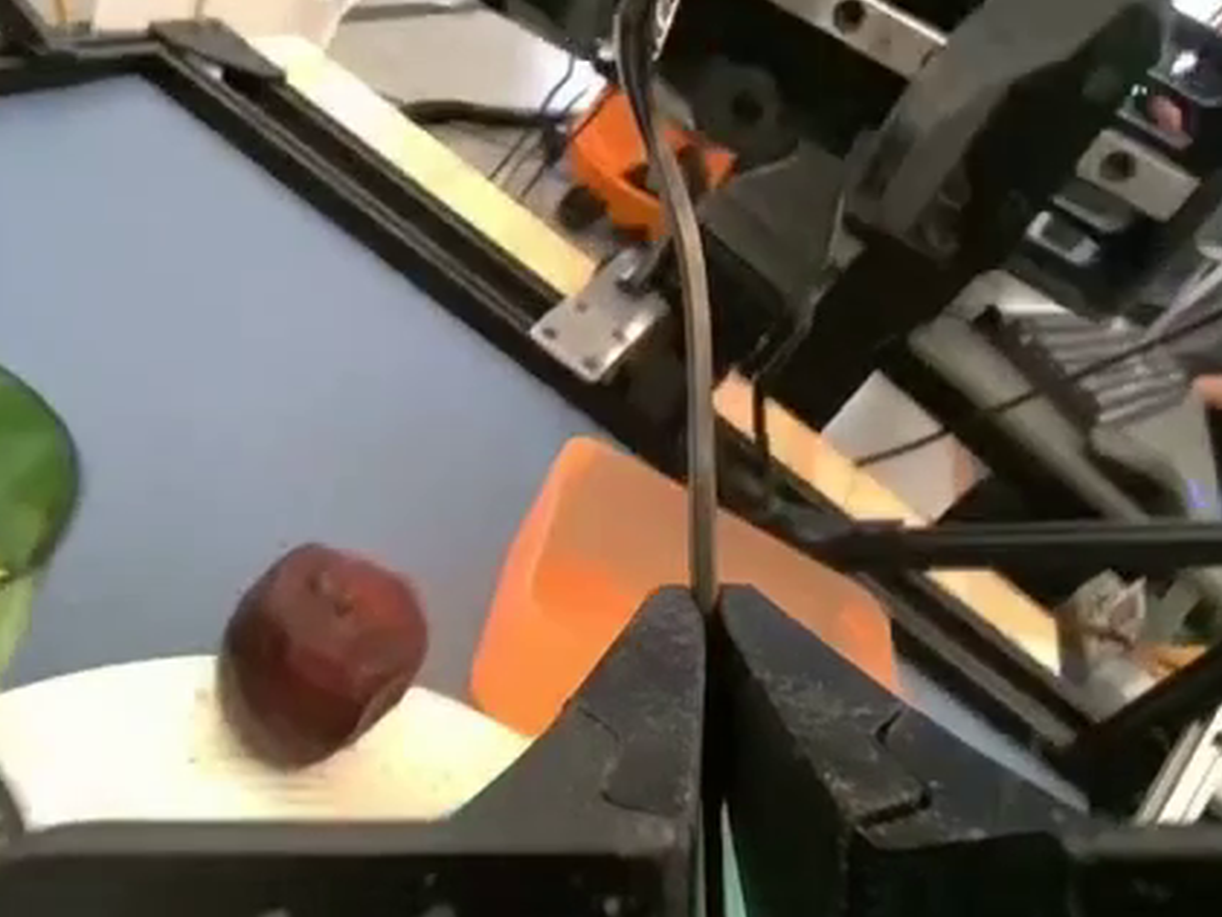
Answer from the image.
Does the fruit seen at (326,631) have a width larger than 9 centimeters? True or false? False.
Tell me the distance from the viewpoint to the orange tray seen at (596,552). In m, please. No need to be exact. 0.45 meters.
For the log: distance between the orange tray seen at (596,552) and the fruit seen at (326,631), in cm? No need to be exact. 19 centimeters.
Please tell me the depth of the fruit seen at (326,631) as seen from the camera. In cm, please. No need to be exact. 28 centimeters.
